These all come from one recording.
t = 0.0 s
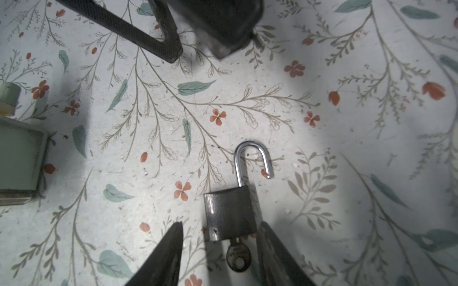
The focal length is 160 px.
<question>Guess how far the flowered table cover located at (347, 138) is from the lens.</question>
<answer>About 12.2cm</answer>
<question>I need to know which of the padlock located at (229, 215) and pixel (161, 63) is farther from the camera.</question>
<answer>Pixel (161, 63)</answer>
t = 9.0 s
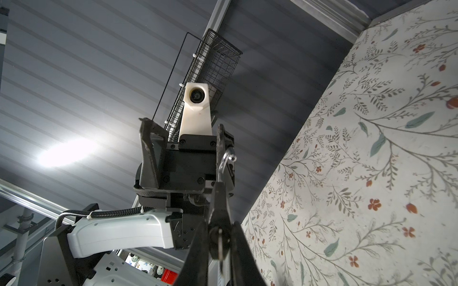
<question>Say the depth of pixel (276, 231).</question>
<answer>About 39.5cm</answer>
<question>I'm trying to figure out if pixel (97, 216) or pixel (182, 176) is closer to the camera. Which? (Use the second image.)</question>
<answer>Pixel (182, 176)</answer>
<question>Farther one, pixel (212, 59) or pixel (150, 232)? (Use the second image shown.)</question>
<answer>Pixel (212, 59)</answer>
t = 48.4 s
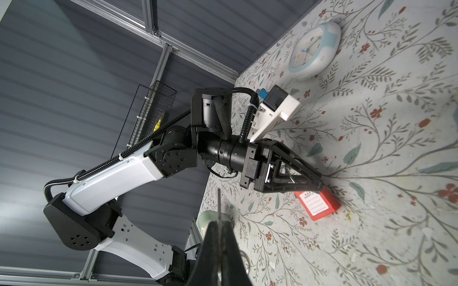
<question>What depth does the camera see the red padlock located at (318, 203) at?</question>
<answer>About 22.9cm</answer>
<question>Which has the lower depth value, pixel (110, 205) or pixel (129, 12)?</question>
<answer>Pixel (110, 205)</answer>
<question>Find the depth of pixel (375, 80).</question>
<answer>About 22.7cm</answer>
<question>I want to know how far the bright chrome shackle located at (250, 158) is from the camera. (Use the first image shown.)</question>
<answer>About 12.5cm</answer>
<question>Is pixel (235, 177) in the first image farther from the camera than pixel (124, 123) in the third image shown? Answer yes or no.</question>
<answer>No</answer>
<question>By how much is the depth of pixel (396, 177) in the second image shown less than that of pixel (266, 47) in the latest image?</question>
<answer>43.0cm</answer>
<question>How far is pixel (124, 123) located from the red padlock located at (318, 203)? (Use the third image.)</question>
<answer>About 76.8cm</answer>
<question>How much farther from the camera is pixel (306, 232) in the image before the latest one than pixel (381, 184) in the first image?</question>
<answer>20.0cm</answer>
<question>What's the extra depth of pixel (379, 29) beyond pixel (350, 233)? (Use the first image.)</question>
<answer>About 3.9cm</answer>
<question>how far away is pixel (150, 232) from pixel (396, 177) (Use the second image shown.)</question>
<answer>About 37.9cm</answer>
